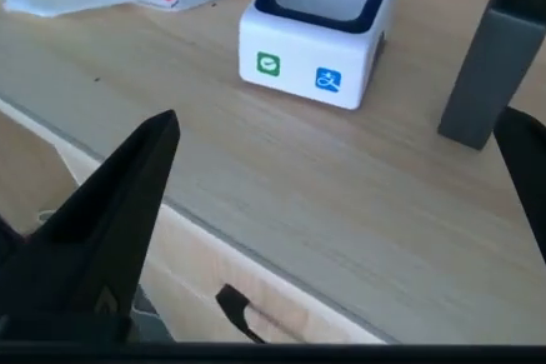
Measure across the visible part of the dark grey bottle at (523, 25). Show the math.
Actual size ~ 3.3 cm
Opposite edges: (486, 6), (545, 37)
Apparent size = sqrt((545 - 486)**2 + (37 - 6)**2) = 67 px
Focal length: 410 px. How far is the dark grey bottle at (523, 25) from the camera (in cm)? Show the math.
Distance from the camera = focal length * actual size / apparent size = 410 * 3.3 / 67 = 20.2 cm
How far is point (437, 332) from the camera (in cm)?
20.8
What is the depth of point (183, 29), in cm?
36.9
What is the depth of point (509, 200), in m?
0.256
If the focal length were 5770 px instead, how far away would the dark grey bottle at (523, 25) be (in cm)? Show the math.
Distance from the camera = focal length * actual size / apparent size = 5770 * 3.3 / 67 = 284.2 cm
